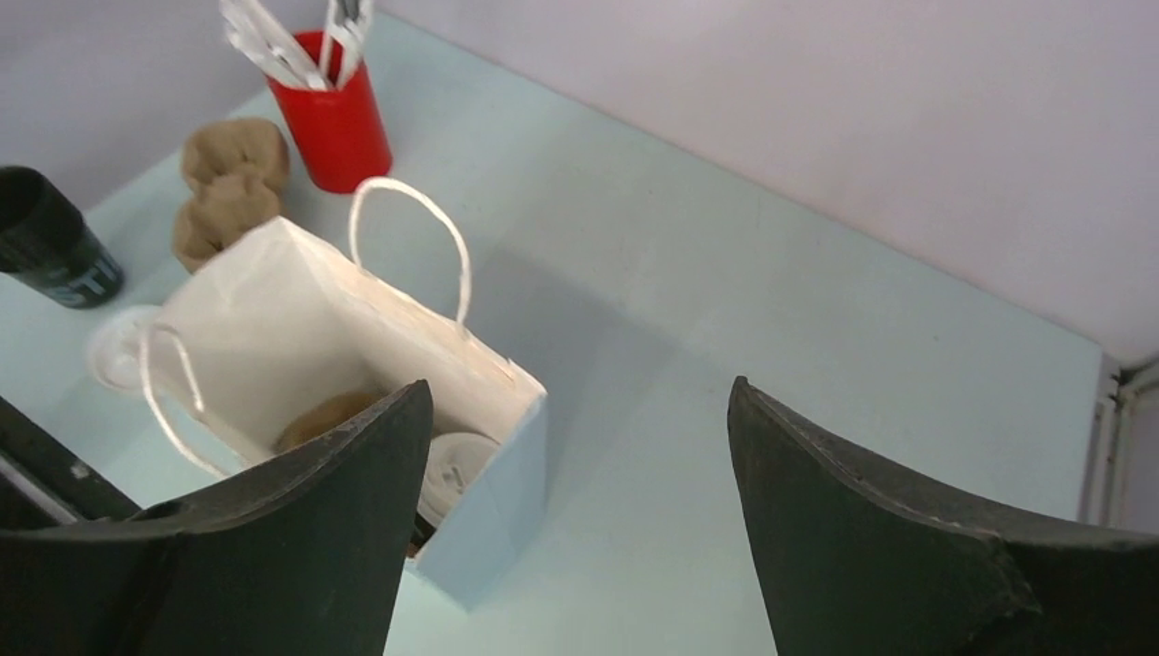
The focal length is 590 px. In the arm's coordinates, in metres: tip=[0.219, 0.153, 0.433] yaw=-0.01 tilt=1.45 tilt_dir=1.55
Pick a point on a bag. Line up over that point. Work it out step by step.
Bag: at (287, 328)
Going straight down, the gripper lands at: (560, 606)
Offset right in the image ≈ -0.206 m
Offset up in the image ≈ 0.165 m
Image right, in the arm's axes = (cos(yaw), sin(yaw)) = (cos(-0.01), sin(-0.01)) = (1.000, -0.010)
Image up, in the arm's axes = (-sin(yaw), cos(yaw)) = (0.010, 1.000)
Move = offset right × image right + offset up × image up = -0.206 × (1.000, -0.010) + 0.165 × (0.010, 1.000) = (-0.204, 0.167) m
Goal = tip + move = (0.219, 0.153) + (-0.204, 0.167) = (0.015, 0.320) m
Distance to move = √((-0.204)² + 0.167²) = 0.264 m
Lined up before moving (within 0.02 m)? 0.264 ≥ 0.02, so no
